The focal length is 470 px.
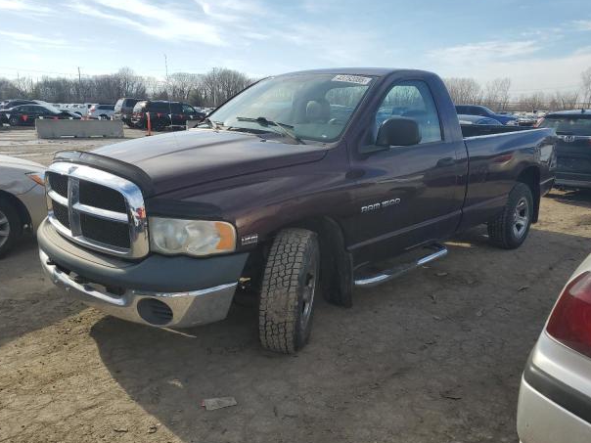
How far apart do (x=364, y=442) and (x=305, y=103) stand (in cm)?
254

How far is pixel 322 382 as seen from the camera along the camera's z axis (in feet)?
9.36

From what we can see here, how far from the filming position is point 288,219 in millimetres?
2938

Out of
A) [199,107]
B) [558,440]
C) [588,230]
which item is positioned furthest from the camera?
[199,107]

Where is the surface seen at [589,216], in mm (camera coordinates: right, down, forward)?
(4815, -81, 7708)

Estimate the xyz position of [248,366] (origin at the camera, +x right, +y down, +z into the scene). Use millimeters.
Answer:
(-303, 926, 3025)

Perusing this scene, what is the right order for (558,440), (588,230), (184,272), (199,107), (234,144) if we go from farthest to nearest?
(199,107) → (588,230) → (234,144) → (184,272) → (558,440)

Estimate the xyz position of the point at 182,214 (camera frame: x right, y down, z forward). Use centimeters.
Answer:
(-61, -4, 255)

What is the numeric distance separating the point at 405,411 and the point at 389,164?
178 centimetres

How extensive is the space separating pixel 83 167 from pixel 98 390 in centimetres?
132

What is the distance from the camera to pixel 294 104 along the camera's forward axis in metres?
3.87

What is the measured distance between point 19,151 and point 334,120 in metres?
14.9

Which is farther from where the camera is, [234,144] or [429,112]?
[429,112]

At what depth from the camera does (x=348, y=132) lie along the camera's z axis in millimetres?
3408

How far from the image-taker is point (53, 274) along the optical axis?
3041 mm

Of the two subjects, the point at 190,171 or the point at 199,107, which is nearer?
the point at 190,171

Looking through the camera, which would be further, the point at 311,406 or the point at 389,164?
the point at 389,164

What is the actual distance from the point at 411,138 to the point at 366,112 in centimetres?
39

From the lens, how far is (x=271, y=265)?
2.91 metres

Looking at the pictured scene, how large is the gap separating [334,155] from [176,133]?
145 cm

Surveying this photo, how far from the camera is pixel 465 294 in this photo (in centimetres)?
429

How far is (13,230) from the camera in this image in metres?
4.86

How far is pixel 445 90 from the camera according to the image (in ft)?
14.6
